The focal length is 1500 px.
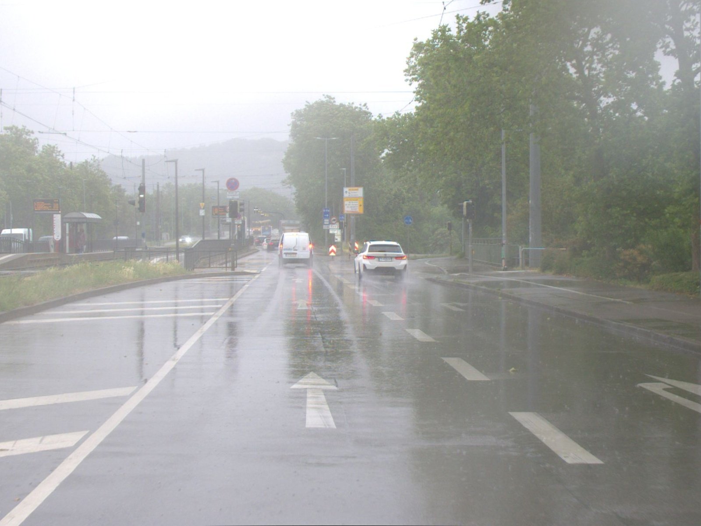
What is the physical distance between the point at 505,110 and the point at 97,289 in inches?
635

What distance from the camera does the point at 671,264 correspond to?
40.1 metres

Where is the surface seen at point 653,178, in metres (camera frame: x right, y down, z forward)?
(9.32, -2.59, 46.29)

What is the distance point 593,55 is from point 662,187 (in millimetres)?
7505

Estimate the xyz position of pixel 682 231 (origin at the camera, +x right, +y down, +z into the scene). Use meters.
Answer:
(8.86, -0.83, 40.22)

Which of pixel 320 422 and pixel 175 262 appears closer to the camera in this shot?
pixel 320 422

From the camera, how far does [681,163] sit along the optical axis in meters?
45.7

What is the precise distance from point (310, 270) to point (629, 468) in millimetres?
66424

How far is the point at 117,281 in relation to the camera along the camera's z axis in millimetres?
39862

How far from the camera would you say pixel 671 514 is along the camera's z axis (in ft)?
27.8

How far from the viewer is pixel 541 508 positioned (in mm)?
8501

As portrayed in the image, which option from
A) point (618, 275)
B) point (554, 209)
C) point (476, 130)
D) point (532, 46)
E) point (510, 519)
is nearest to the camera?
point (510, 519)

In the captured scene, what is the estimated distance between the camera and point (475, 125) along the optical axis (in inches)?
1828

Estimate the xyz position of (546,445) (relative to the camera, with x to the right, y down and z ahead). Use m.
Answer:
(1.46, 1.35, 11.24)

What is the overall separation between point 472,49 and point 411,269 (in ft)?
36.7

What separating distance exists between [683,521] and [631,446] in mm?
3056

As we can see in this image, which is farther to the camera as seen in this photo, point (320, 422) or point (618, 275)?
point (618, 275)

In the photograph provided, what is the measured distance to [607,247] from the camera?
4855 cm

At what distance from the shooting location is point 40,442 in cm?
1103

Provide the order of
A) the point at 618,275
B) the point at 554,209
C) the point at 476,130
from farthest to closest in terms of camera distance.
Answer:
the point at 554,209 → the point at 476,130 → the point at 618,275

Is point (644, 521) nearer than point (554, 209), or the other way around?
point (644, 521)

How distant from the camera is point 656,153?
4691 centimetres

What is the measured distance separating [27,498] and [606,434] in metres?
5.08
